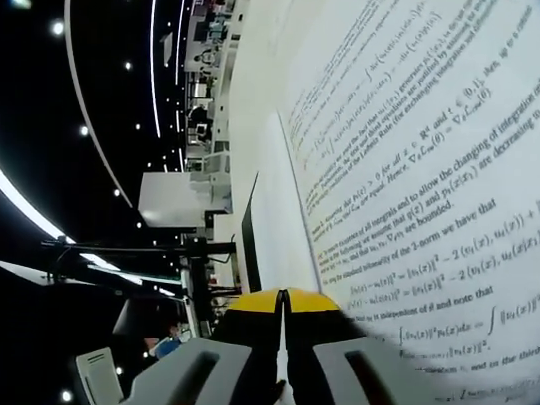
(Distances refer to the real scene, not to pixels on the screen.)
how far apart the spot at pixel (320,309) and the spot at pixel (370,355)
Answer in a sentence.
distance from the spot at pixel (320,309) to the spot at pixel (370,355) is roughly 0.04 metres

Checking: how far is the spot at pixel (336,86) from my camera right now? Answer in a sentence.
Judging by eye, the spot at pixel (336,86) is 0.09 metres from the camera.

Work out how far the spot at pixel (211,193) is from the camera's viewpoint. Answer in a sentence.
The camera sees the spot at pixel (211,193) at a depth of 3.94 metres.

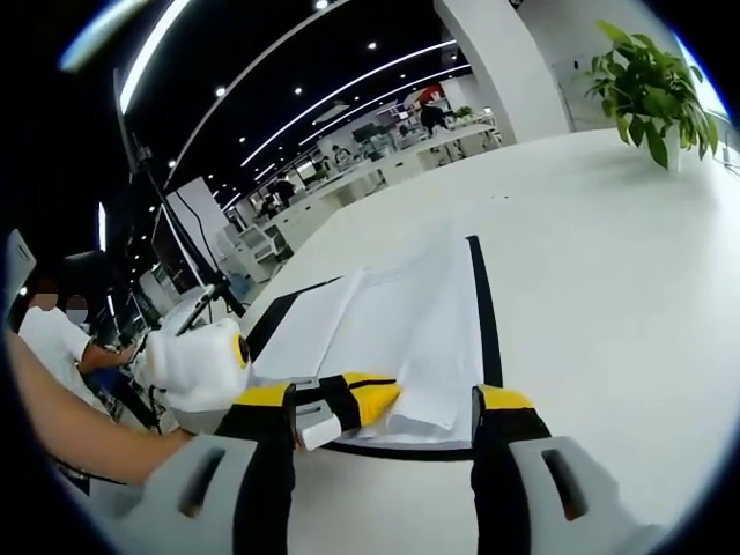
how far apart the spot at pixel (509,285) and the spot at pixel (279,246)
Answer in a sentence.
distance from the spot at pixel (509,285) to the spot at pixel (279,246) is roughly 3.23 metres

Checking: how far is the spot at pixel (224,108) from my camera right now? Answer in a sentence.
Judging by eye, the spot at pixel (224,108) is 2.48 metres from the camera.

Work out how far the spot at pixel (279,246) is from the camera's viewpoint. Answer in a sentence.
The camera sees the spot at pixel (279,246) at a depth of 3.07 metres.

